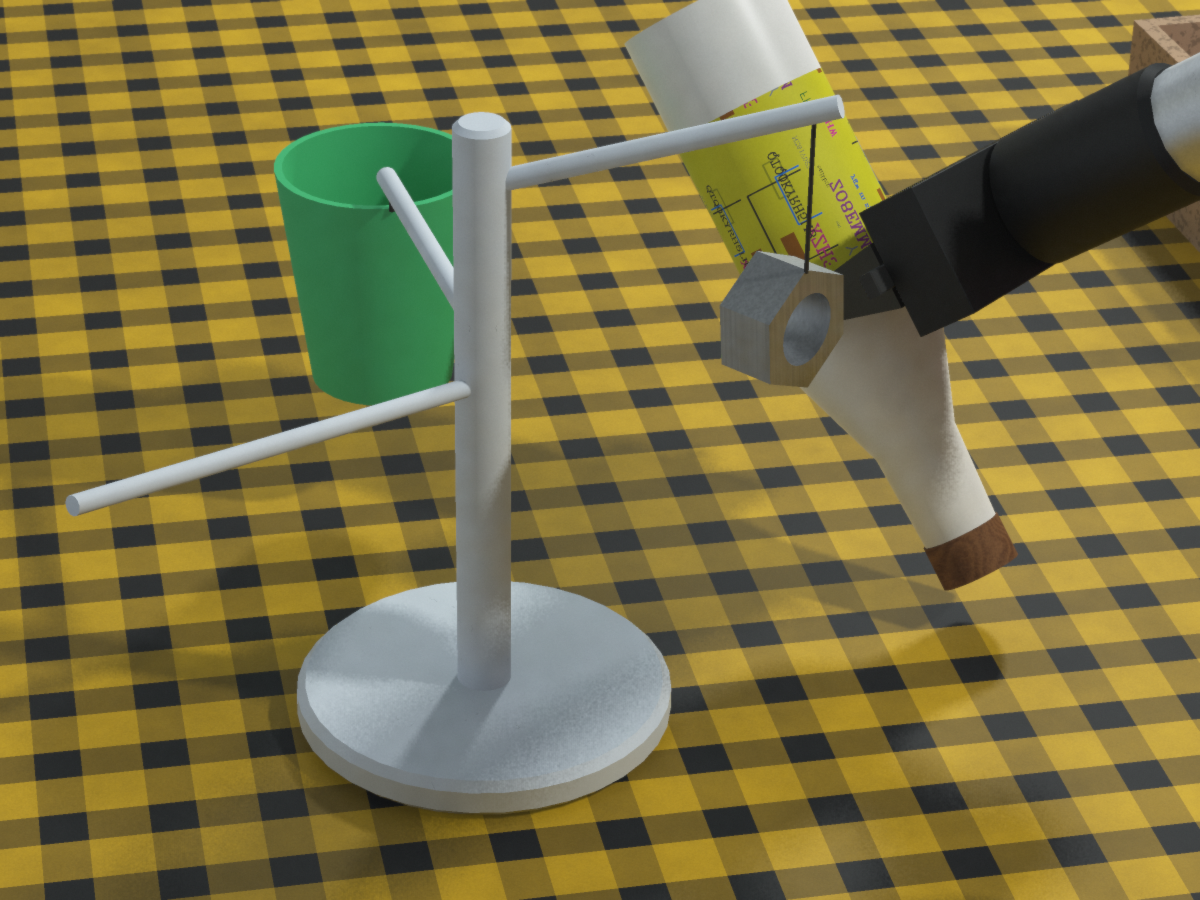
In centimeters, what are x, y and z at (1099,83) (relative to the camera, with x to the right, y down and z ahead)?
(25.5, -18.7, 159.5)

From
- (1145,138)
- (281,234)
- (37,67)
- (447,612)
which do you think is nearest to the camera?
(1145,138)

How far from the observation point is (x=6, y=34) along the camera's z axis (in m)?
1.631

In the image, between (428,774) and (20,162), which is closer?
(428,774)

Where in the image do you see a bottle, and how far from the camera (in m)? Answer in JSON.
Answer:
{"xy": [769, 214], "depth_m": 1.112}

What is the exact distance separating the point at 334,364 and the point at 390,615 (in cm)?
10.8

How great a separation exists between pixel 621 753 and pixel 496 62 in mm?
631

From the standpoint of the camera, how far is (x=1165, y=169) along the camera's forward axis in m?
1.020

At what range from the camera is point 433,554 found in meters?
1.190

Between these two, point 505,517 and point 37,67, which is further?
point 37,67

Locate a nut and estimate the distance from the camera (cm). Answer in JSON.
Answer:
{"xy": [781, 319], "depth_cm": 98.9}

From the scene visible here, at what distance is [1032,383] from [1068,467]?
0.071m

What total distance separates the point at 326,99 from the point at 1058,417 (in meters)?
0.456

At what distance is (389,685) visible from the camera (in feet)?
3.568

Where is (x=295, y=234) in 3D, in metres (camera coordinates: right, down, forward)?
(-0.113, -0.080, 1.154)

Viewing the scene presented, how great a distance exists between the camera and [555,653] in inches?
43.56

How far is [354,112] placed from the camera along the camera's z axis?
155.0 centimetres

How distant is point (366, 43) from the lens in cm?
162.7

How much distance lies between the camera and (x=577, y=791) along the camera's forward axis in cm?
104.9
